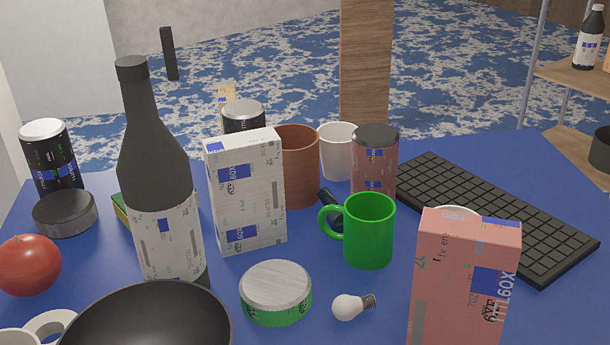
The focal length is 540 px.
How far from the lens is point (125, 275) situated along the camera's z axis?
701mm

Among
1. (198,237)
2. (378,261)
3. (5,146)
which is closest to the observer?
(198,237)

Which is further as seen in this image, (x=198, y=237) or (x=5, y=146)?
(x=5, y=146)

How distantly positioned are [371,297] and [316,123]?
207.2 cm

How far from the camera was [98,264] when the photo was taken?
72.1cm

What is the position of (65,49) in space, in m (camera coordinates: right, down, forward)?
(-1.150, -0.591, 2.600)

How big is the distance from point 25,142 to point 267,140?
37.1cm

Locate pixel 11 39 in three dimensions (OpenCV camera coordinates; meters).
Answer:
(-1.376, -0.622, 2.541)

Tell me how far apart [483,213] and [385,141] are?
17.6cm

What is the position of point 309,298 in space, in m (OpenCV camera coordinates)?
(0.005, 0.147, 0.632)

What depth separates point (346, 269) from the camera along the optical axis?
0.699 metres

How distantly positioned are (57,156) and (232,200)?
0.981ft

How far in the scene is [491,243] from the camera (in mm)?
470

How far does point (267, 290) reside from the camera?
0.624 metres

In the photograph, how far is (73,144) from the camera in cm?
255.8

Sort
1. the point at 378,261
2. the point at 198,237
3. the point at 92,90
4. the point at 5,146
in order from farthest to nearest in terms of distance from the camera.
the point at 92,90, the point at 5,146, the point at 378,261, the point at 198,237

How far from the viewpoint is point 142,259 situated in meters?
0.609

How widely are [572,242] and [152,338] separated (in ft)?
1.756

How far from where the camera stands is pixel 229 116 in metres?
0.809

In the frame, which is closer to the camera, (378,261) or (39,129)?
(378,261)

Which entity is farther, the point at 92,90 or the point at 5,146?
the point at 92,90

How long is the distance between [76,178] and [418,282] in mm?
566

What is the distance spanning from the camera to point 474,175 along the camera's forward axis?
84.6cm
